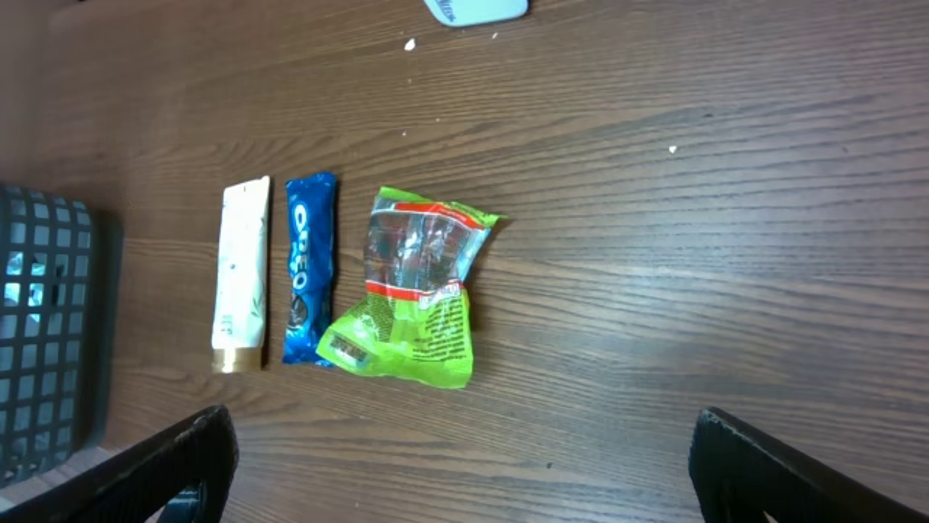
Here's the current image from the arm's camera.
If this photo were flipped horizontally, would the blue Oreo pack appear on the left or right side of the gripper?
right

Which side border of the image, left or right, has less space between it and the blue Oreo pack?
left

